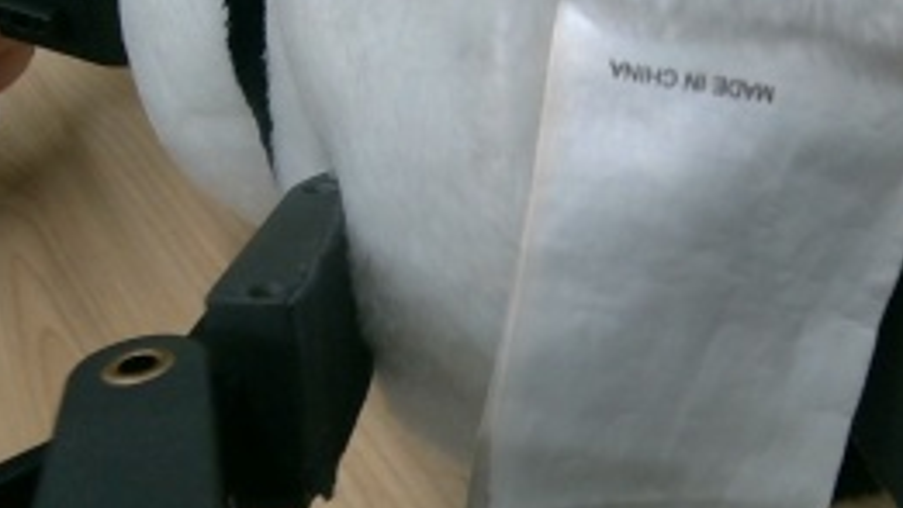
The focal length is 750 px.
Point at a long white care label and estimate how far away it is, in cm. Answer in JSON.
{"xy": [738, 150], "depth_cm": 6.1}
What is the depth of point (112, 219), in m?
0.276
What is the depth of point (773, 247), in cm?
6.6
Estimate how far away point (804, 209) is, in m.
0.064
